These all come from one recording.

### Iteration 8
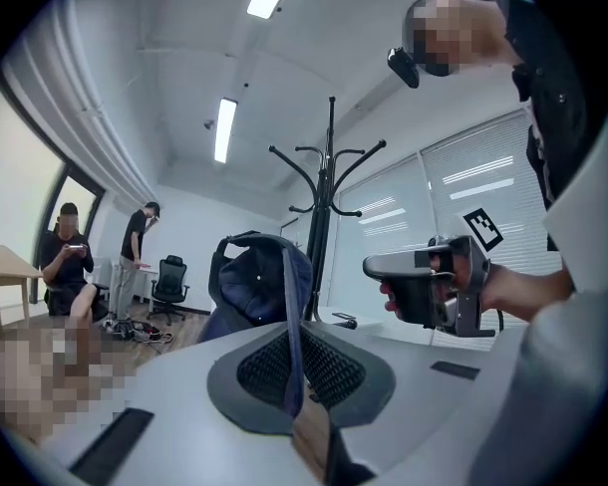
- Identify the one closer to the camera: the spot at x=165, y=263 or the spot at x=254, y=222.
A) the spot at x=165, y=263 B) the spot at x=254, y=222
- A

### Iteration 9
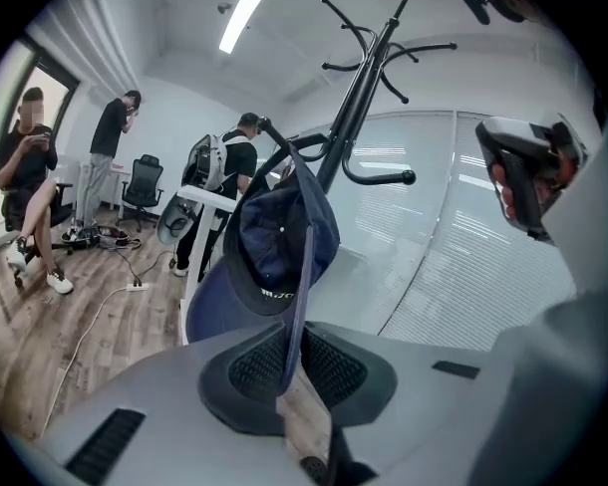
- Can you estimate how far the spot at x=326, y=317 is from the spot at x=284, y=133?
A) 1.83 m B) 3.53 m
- B
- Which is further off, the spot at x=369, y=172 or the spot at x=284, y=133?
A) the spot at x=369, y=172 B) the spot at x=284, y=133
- B
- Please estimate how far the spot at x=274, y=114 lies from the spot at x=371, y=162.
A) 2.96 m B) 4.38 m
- A
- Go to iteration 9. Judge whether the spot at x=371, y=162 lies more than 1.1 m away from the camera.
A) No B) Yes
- B
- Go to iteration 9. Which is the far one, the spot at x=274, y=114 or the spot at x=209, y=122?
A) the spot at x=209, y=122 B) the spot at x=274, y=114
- B
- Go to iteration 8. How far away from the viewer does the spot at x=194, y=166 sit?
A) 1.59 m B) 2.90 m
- B
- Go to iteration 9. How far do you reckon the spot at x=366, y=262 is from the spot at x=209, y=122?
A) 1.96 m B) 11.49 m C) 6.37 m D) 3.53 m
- D
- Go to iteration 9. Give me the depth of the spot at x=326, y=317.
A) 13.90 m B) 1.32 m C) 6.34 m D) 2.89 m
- B
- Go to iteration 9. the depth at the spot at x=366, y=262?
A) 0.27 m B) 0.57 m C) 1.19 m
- C
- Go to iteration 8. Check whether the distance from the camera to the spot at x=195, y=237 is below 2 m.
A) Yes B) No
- B
